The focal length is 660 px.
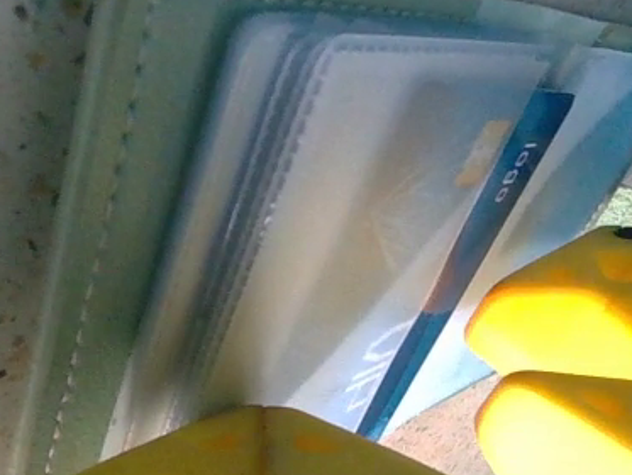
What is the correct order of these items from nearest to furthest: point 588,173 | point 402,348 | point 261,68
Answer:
point 261,68
point 402,348
point 588,173

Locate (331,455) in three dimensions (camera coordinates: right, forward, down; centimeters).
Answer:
(0.2, 7.7, 2.5)

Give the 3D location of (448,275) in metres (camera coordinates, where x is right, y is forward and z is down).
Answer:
(0.024, 0.125, 0.007)

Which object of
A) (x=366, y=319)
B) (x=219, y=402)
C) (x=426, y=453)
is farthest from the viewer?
(x=426, y=453)

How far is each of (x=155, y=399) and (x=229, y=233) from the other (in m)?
0.02

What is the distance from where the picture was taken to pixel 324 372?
106 millimetres

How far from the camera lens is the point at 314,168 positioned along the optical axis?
2.88 inches

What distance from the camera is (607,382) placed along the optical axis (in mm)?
107

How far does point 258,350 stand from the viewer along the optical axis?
3.41 inches

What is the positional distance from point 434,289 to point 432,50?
0.06m

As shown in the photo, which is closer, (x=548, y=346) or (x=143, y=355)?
(x=143, y=355)

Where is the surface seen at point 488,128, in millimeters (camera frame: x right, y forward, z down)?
(26, 101, -16)

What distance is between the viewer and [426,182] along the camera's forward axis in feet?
0.31

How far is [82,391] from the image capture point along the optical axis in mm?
77

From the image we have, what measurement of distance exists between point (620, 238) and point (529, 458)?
0.06 m

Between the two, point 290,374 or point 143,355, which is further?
point 290,374

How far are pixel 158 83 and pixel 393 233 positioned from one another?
4.8 centimetres

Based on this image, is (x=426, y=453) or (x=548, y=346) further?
(x=426, y=453)

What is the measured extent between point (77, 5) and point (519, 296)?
10.3 cm

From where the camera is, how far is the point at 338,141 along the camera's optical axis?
0.240 ft

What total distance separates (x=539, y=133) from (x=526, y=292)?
32mm

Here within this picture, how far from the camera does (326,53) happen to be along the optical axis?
6.4 cm

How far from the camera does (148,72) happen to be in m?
0.06
